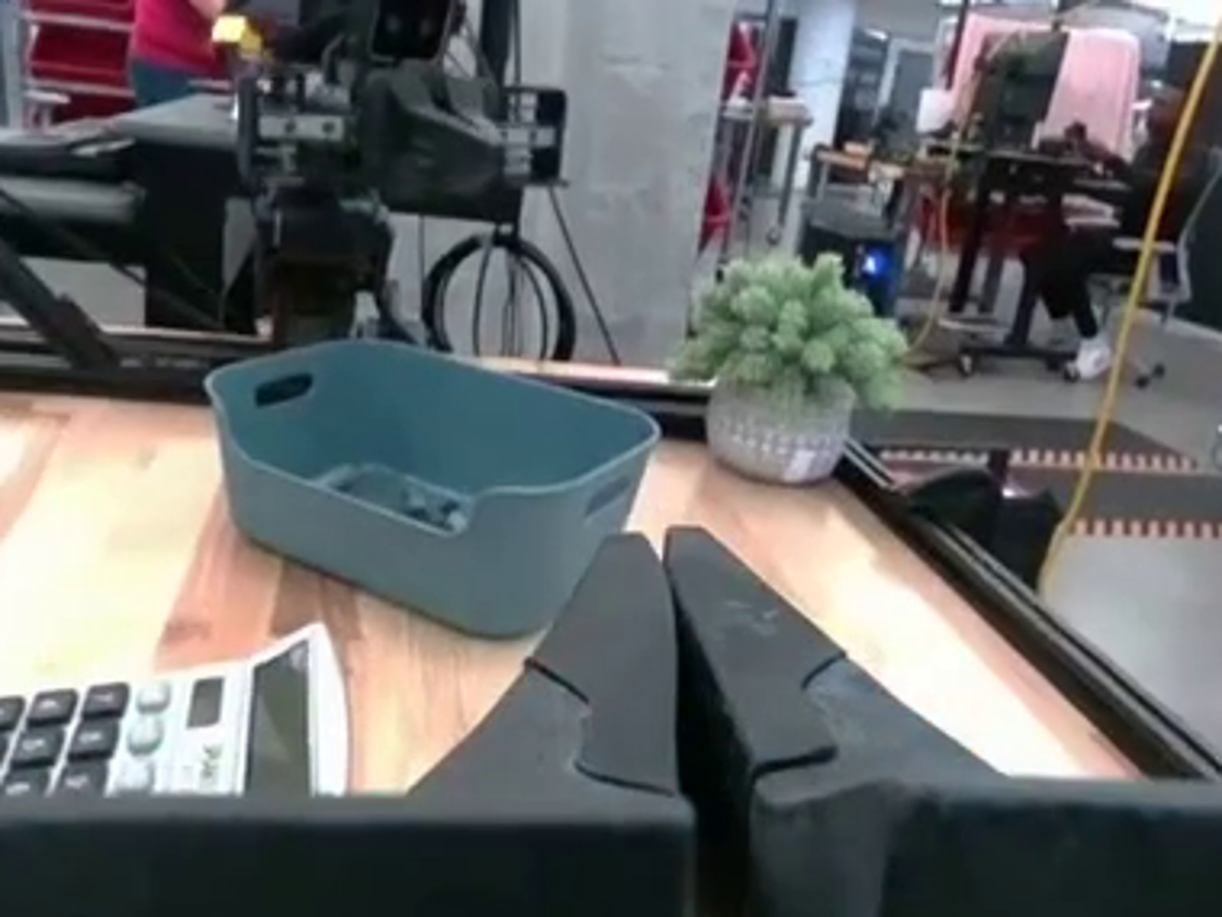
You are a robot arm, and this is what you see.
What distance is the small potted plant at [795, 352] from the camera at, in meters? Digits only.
0.639
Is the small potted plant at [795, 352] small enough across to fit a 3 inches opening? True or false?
False.
